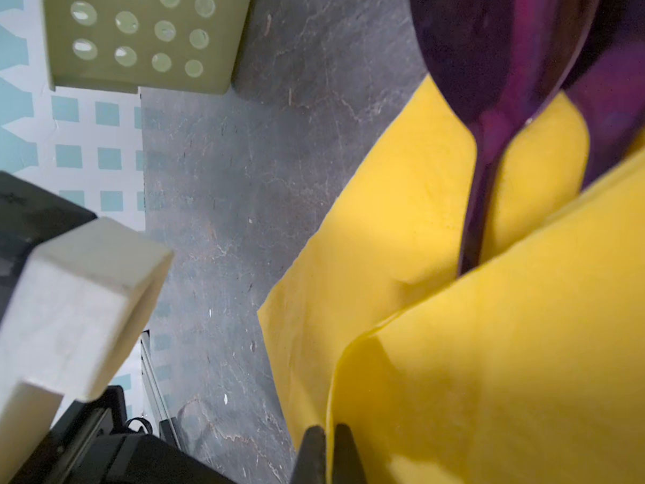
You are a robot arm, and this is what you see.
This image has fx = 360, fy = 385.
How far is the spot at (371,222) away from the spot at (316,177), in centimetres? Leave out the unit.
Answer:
3.8
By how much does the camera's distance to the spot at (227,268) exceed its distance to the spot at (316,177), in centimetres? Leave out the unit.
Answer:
9.4
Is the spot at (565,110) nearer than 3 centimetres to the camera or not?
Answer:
No
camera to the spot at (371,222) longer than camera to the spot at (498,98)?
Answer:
Yes
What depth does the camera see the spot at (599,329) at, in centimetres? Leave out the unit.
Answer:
6.0
